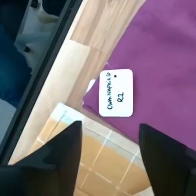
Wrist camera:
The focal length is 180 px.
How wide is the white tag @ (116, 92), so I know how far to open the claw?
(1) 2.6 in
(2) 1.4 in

2

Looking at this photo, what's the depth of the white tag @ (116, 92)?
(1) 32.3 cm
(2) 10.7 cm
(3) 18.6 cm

3

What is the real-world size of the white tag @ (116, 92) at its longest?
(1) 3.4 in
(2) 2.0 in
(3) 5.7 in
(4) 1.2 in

2

